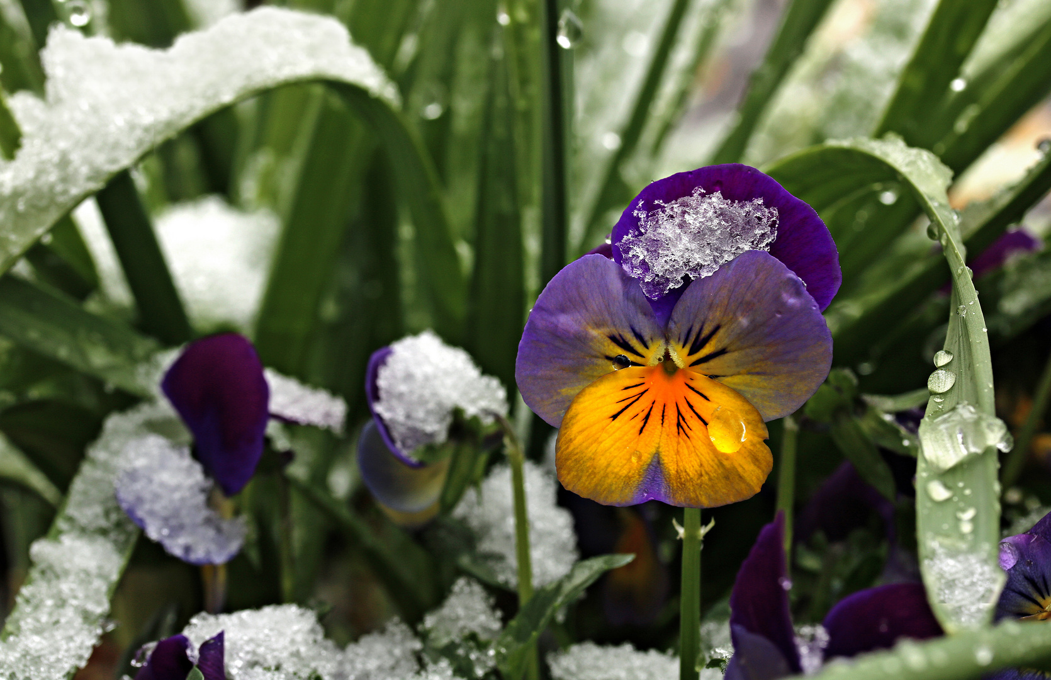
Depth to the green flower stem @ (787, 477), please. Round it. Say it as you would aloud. Twelve centimetres
